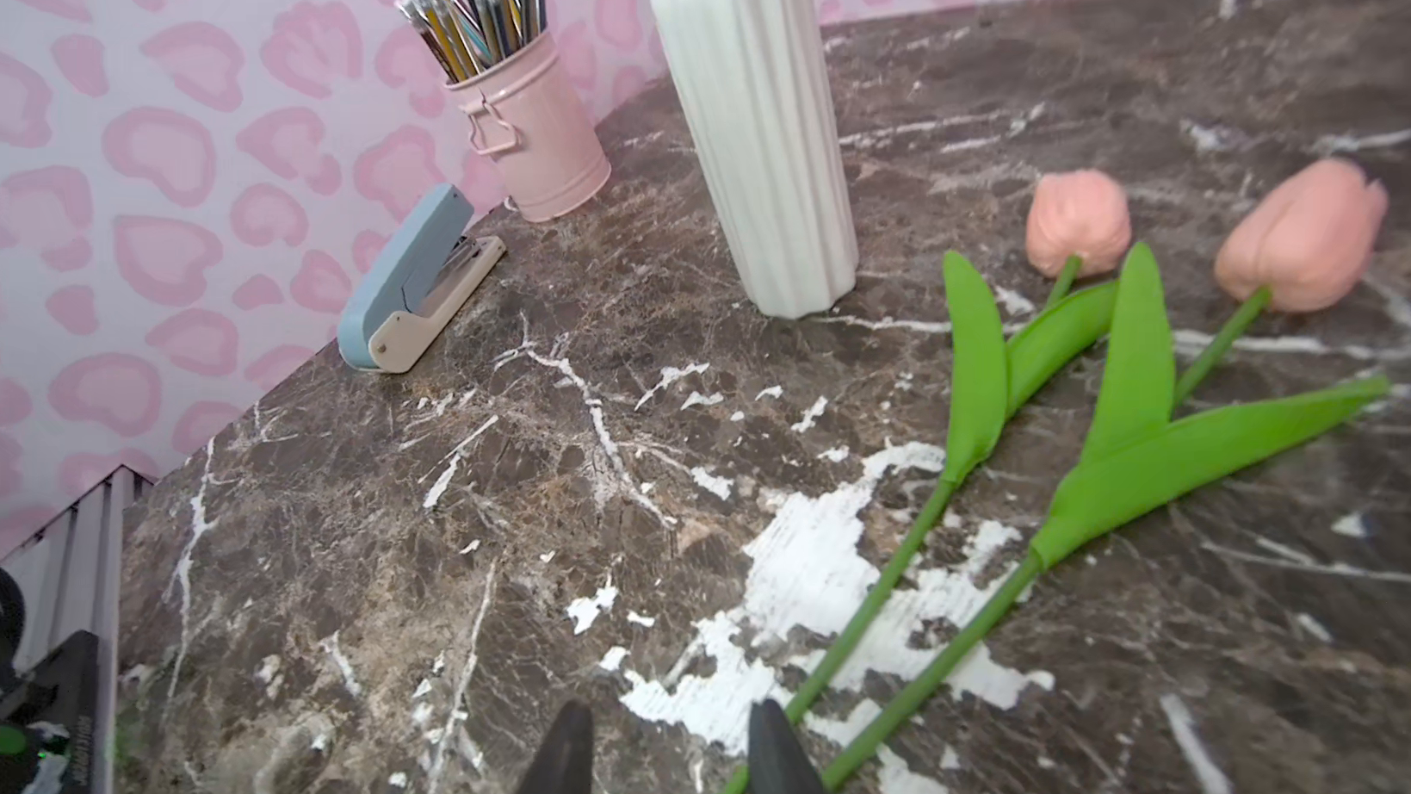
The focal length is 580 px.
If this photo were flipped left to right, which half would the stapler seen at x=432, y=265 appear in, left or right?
right
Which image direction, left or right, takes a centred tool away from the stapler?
right
